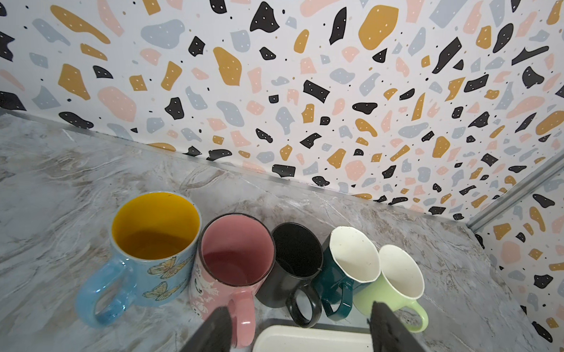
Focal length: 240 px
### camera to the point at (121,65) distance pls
roughly 16.4 inches

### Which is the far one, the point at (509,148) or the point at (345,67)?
the point at (509,148)

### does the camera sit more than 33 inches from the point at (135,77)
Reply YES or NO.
NO

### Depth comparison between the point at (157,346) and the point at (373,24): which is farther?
the point at (373,24)

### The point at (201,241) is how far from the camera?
roughly 10.5 inches

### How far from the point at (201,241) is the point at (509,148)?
roughly 29.0 inches

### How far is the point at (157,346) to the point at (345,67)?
roughly 18.6 inches

